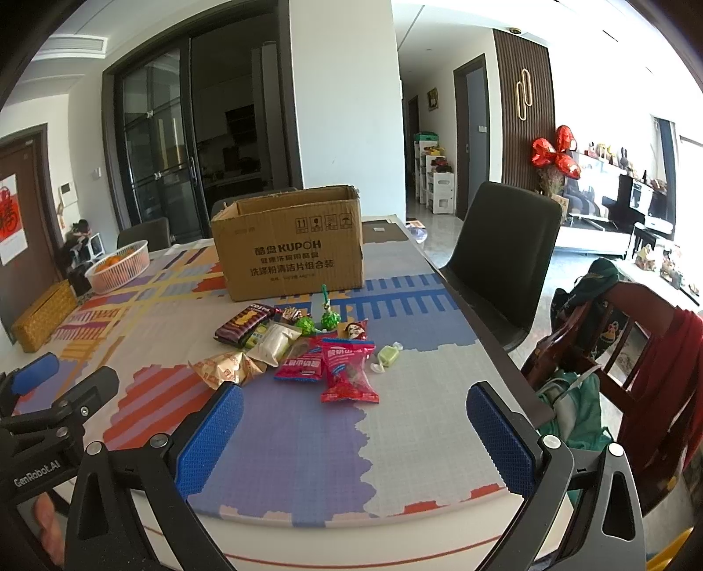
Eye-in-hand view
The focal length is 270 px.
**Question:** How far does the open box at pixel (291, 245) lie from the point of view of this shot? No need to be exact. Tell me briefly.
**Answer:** The range from the camera to the open box at pixel (291, 245) is 39cm.

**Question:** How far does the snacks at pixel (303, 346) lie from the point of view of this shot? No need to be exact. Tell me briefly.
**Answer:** The range from the camera to the snacks at pixel (303, 346) is 32cm.

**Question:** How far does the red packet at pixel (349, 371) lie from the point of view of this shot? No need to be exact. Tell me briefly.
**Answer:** The range from the camera to the red packet at pixel (349, 371) is 26cm.

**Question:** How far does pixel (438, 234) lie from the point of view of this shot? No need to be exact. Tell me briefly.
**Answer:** The range from the camera to pixel (438, 234) is 285cm.

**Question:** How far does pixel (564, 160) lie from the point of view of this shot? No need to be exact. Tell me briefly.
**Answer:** The range from the camera to pixel (564, 160) is 165cm.

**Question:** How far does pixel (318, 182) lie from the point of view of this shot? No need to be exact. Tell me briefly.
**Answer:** The range from the camera to pixel (318, 182) is 145cm.

